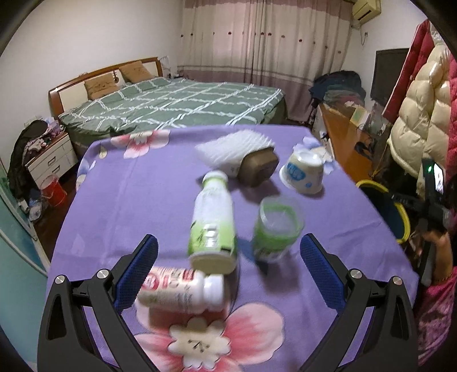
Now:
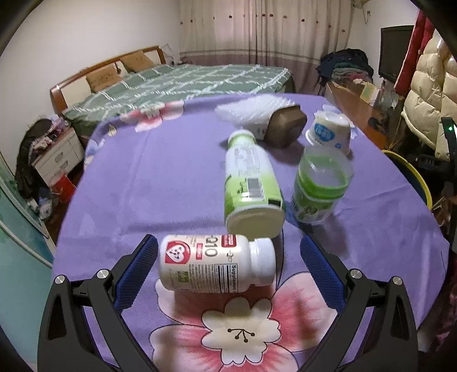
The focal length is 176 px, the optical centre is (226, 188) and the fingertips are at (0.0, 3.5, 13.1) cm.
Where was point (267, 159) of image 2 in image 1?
[229, 206]
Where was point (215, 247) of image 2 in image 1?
[177, 279]
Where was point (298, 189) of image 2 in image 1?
[255, 232]
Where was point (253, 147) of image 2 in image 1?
[219, 194]
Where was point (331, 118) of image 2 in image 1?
[304, 158]
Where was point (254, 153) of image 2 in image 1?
[219, 200]
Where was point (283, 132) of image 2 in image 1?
[254, 174]
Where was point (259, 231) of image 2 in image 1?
[215, 268]
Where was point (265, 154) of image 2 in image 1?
[229, 200]
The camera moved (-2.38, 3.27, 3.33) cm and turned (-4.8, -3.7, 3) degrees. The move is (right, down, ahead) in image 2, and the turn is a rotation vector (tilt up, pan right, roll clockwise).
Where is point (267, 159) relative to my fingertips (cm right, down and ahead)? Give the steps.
In image 1: (229, 206)
Lens distortion: small
Without the rotation = (229, 206) rotated by (4.8, 3.7, -3) degrees = (241, 191)
Shift in y = 191 - 159 = 32 px
Pixels from centre = 191 - 188 = 3 px
Depth = (focal length * move down - pixels from centre * move ahead) / shift = (176 * 3.27 - 3 * 3.33) / 32 = (575.52 - 9.99) / 32 = 565.53 / 32 = 17.7 cm
Right of the camera = (x - centre x) * depth / focal length = (267 - 226) * 17.7 / 176 = 4.1 cm
Down from the camera = (y - centre y) * depth / focal length = (159 - 188) * 17.7 / 176 = -2.9 cm
Offset = (right, down, depth) - fingertips = (4.1, -2.9, 17.7) - (0.0, 3.5, 13.1) = (4.1, -6.4, 4.6) cm
Between the fingers? no
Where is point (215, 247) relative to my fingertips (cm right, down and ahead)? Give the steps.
In image 1: (177, 279)
Lens distortion: too large to triangulate
Estimated depth ~ 11.6 cm
Right of the camera ~ -0.8 cm
Down from the camera ~ 4.1 cm
Offset = (right, down, depth) - fingertips = (-0.8, 4.1, 11.6) - (0.0, 3.5, 13.1) = (-0.8, 0.6, -1.5) cm
Between the fingers? yes
